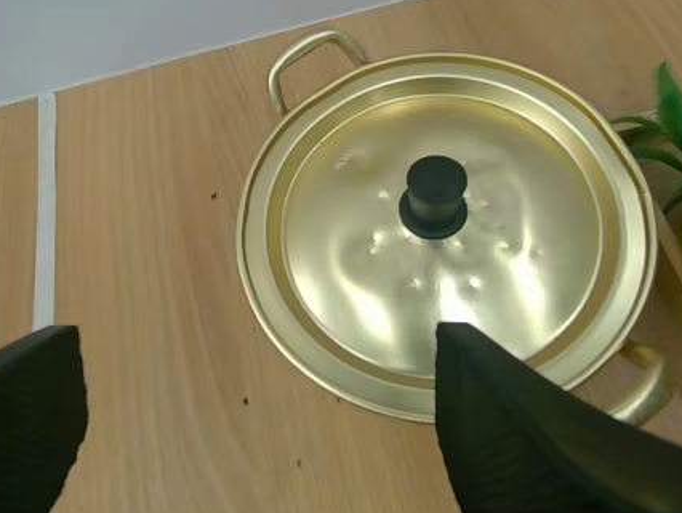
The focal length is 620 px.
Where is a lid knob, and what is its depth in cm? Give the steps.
Location: (433, 206)
Edge pixels: (433, 156), (433, 238)
Span in pixels = 238 - 156 = 82 px
True span ≈ 3.3 cm
Distance = focal length * true span / span in pixels = 620 * 3.3 / 82 = 25.0 cm
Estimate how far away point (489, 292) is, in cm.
24.2
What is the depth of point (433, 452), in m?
0.282
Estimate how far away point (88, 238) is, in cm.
37.3
